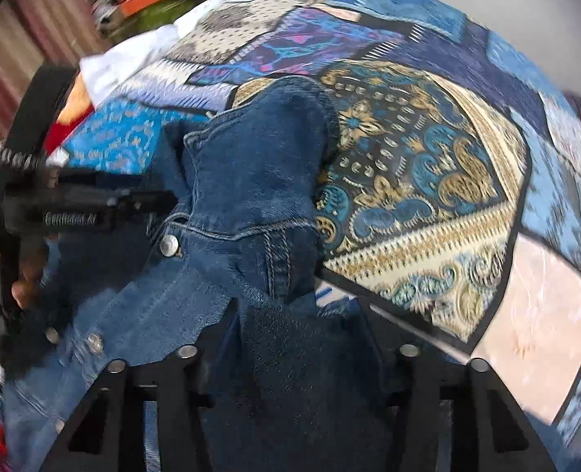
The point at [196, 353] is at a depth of 7.4 cm.
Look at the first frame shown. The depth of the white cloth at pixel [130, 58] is 36.5 cm.
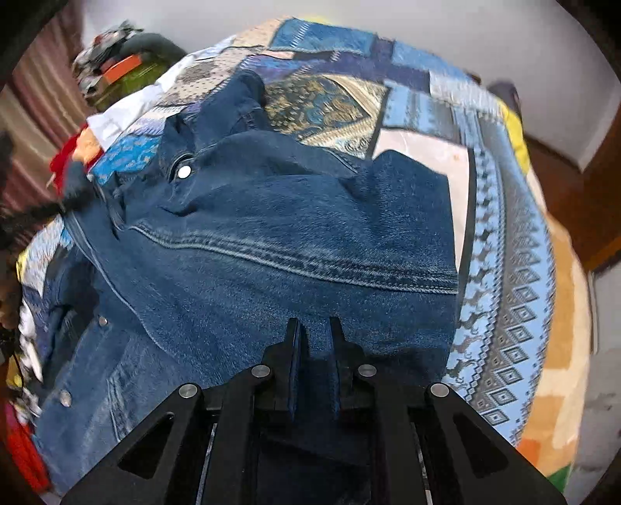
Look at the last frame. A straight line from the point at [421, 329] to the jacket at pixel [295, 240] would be 7.9 cm long.
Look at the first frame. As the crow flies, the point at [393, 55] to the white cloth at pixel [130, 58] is 53.2 cm.
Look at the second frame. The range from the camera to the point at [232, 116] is 20.7 cm.
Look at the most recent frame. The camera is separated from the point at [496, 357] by 11.1 cm.
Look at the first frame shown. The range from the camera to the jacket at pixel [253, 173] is 13.1 cm.
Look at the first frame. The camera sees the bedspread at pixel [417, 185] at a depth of 12.8 cm.
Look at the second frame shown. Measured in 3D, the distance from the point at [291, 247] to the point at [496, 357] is 14.7 cm.
